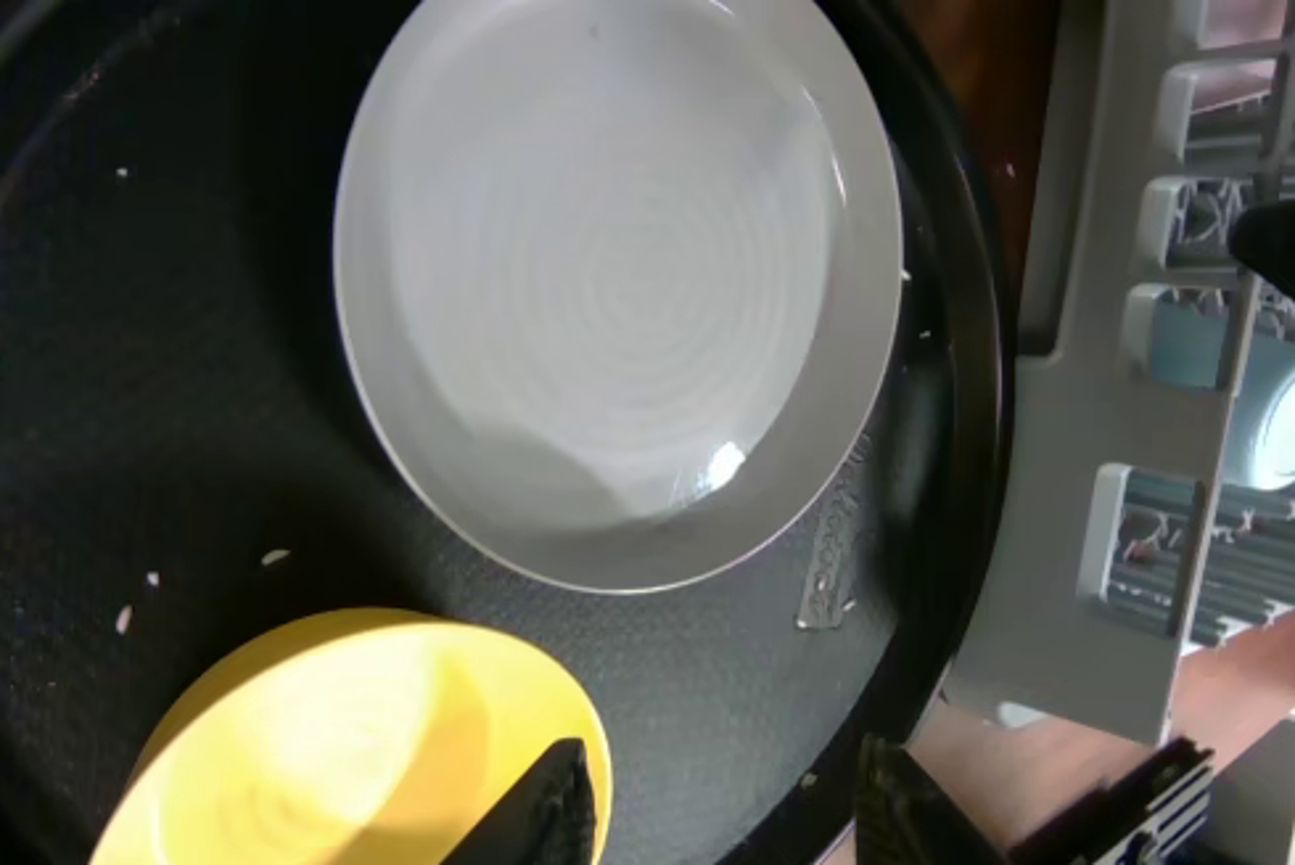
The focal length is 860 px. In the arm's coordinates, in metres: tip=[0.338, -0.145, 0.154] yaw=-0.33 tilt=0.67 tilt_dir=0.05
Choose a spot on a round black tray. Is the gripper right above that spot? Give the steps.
Round black tray: at (128, 437)
Where the gripper would land: (350, 488)
Error right in the picture ~ -0.046 m
Error up in the picture ~ 0.018 m
Picture right, in the arm's axes = (cos(yaw), sin(yaw)) = (cos(-0.33), sin(-0.33)) = (0.946, -0.324)
Picture up, in the arm's axes = (-sin(yaw), cos(yaw)) = (0.324, 0.946)
Move = error right * picture right + error up * picture up = -0.046 * (0.946, -0.324) + 0.018 * (0.324, 0.946) = (-0.038, 0.032) m
Goal = tip + move = (0.338, -0.145) + (-0.038, 0.032) = (0.300, -0.113) m
Length of the move = sqrt((-0.038)**2 + 0.032**2) = 0.050 m
Lined up (within 0.02 m)? 0.050 >= 0.02, so no
